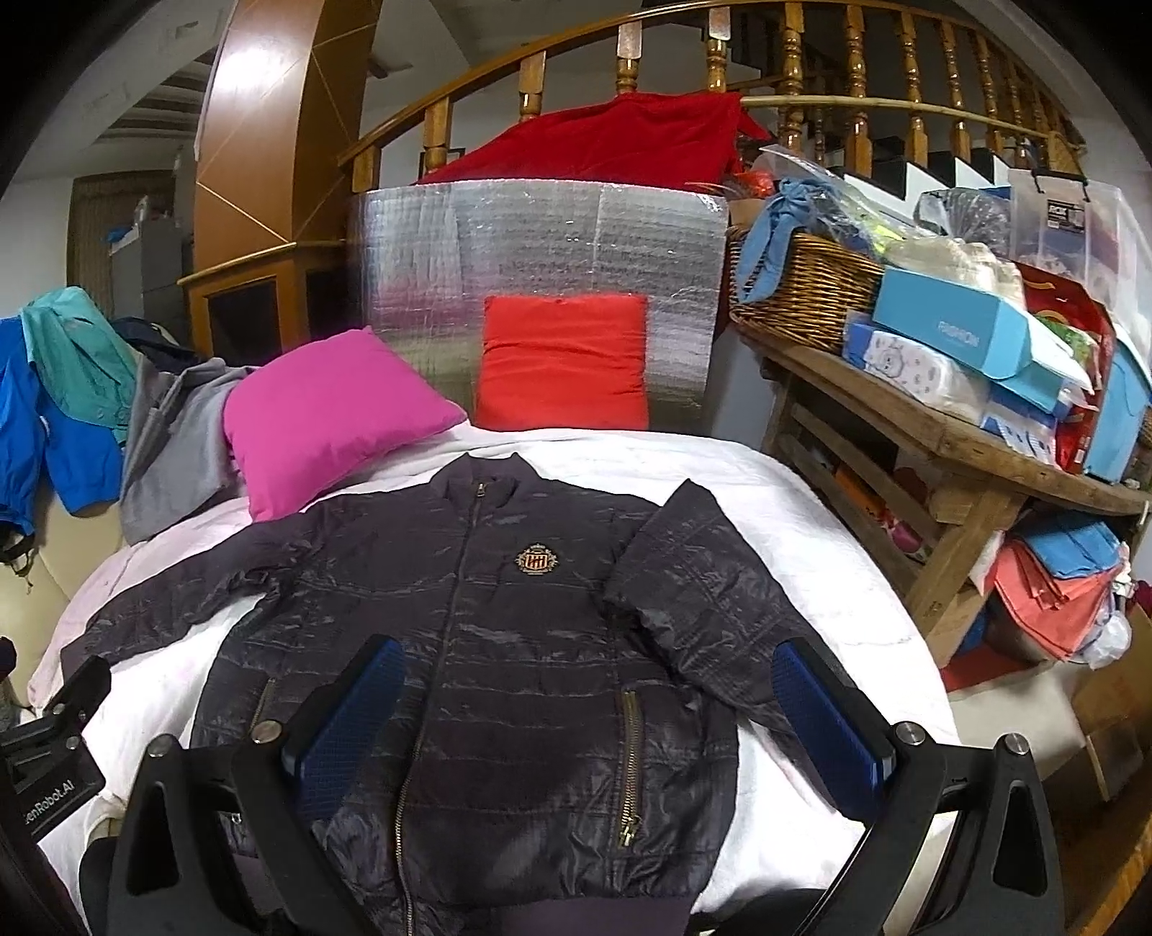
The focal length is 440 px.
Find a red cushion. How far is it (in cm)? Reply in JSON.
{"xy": [561, 358], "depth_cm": 97.4}
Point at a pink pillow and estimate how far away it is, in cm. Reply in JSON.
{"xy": [333, 404], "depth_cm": 61.4}
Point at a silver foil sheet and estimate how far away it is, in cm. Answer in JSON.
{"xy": [430, 251], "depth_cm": 94.8}
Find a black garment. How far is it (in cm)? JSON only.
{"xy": [590, 641], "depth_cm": 40.5}
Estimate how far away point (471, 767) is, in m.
0.270
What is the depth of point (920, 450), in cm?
44.7
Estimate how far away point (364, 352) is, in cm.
70.2
